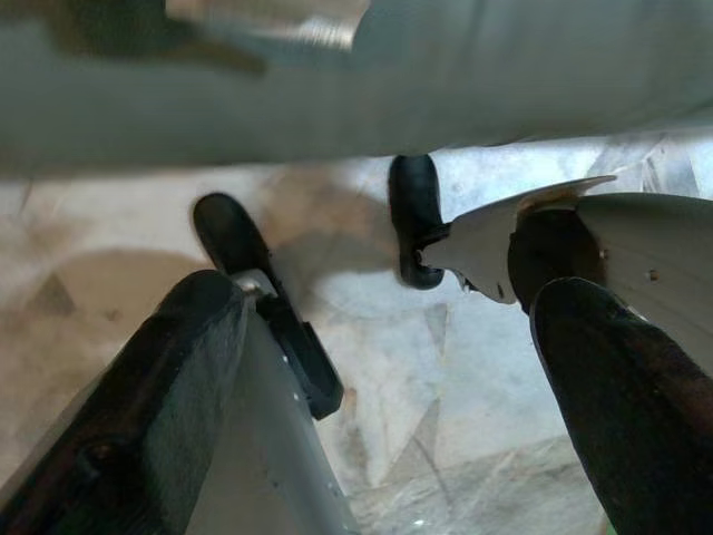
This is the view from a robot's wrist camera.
Measured from the camera, the spot at (636, 269) is 23.5cm away.
The real-world distance between the spot at (392, 229) and the spot at (428, 356) is approximately 20.7cm.
When the spot at (153, 49) and the spot at (392, 229) are compared by distance to the camera, the closer is the spot at (153, 49).
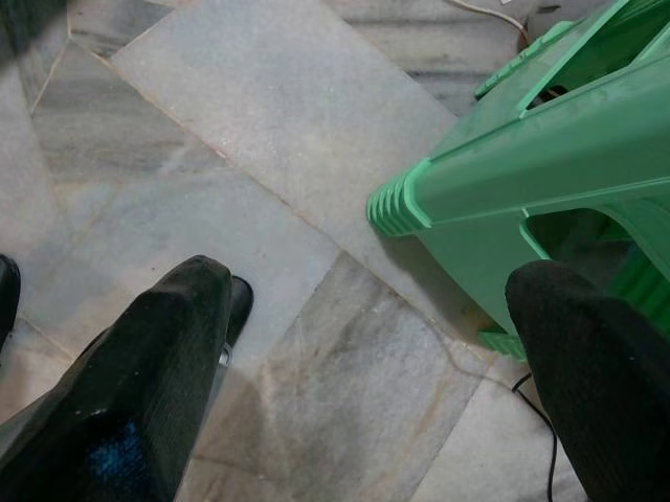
Measured from the camera, the spot at (192, 225) is 61.9cm away.
The real-world distance between the spot at (583, 205) and the spot at (534, 212) is approximately 4.6cm.
When the spot at (269, 393) and the spot at (651, 475) are compared by distance to the camera, the closer is the spot at (651, 475).
